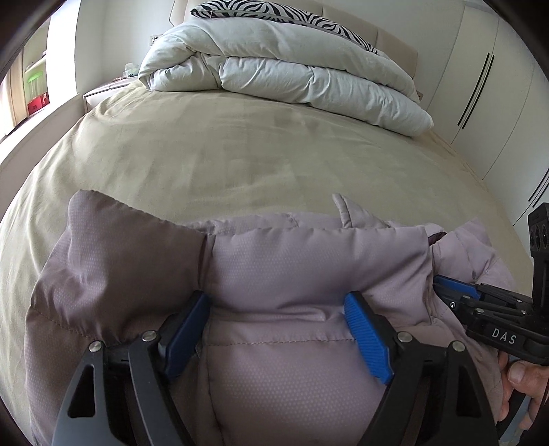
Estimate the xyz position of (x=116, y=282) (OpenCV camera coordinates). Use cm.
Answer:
(-7.5, 2.2, 7.7)

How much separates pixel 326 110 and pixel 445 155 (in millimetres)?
642

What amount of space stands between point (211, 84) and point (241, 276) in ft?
2.01

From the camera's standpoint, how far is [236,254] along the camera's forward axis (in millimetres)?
119

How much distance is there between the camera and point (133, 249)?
0.289 feet

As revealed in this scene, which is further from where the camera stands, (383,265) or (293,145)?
(293,145)

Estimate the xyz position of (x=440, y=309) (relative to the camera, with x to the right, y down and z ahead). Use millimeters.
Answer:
(129, 58, 120)

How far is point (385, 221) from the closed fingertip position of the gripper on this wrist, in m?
0.20

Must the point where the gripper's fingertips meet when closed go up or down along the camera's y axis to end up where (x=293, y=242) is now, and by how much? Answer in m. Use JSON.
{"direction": "up", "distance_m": 0.031}

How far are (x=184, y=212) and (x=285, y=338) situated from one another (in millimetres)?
149

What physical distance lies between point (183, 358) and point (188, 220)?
0.14 metres

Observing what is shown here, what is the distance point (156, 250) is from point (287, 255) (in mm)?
73

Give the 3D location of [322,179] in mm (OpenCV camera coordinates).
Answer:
(64, -77, 277)

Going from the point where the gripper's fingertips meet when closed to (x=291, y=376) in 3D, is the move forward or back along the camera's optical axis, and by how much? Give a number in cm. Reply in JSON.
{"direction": "back", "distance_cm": 4.4}

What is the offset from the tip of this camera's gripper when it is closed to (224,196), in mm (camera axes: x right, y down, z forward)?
(-54, -76, 85)

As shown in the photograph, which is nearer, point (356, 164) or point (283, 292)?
point (283, 292)

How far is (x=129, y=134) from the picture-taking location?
0.870ft

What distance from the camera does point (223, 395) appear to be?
80 millimetres

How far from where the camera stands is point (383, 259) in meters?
0.12

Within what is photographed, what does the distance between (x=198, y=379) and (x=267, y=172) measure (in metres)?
0.24

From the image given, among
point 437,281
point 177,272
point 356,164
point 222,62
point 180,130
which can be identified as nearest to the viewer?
point 177,272

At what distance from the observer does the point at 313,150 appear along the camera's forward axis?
329mm

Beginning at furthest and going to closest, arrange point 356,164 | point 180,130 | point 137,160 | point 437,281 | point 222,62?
point 222,62, point 356,164, point 180,130, point 137,160, point 437,281

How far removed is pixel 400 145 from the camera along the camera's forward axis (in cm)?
51.4

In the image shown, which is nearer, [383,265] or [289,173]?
[383,265]

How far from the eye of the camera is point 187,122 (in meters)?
0.31

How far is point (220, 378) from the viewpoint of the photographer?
0.09 metres
